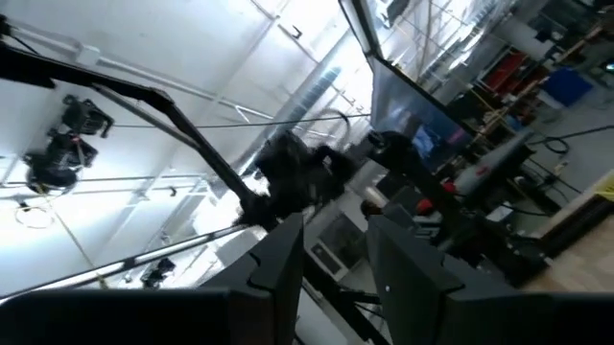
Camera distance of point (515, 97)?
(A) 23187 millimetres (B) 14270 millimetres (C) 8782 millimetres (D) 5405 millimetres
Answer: D
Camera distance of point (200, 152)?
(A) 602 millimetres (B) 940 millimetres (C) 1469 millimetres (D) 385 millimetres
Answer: B
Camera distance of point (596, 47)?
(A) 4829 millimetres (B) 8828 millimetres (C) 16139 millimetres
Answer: A
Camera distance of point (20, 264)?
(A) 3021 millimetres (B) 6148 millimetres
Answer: A
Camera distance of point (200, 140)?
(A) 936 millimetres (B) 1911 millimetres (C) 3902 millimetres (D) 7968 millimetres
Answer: A
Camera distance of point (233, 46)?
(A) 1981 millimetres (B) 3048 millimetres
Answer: B
